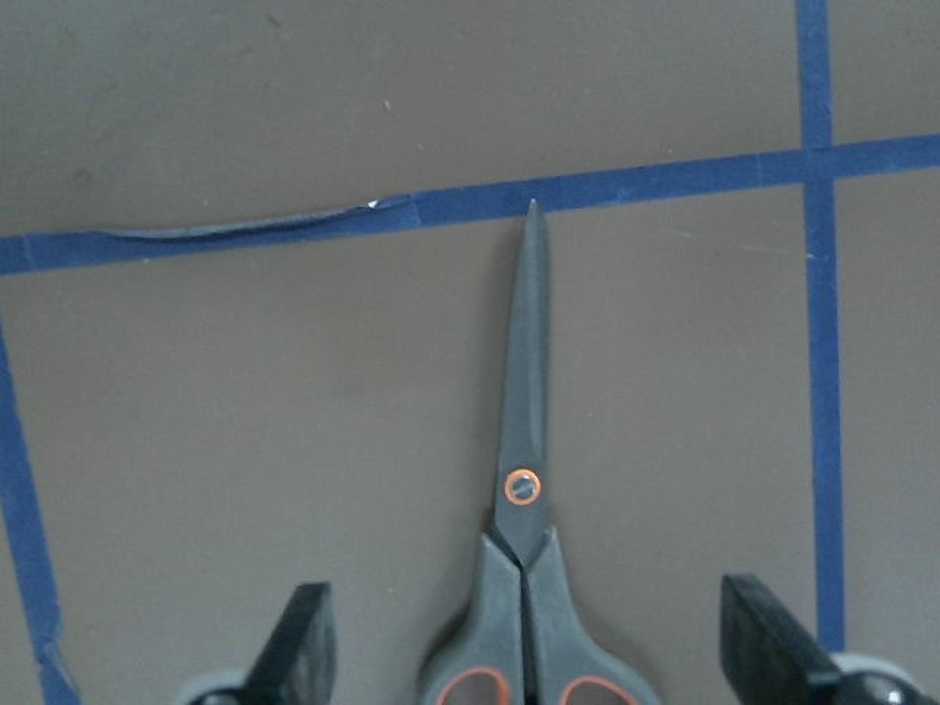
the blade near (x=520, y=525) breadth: 1.3 cm
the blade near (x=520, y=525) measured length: 9.4 cm
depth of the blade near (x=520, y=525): 20.1 cm
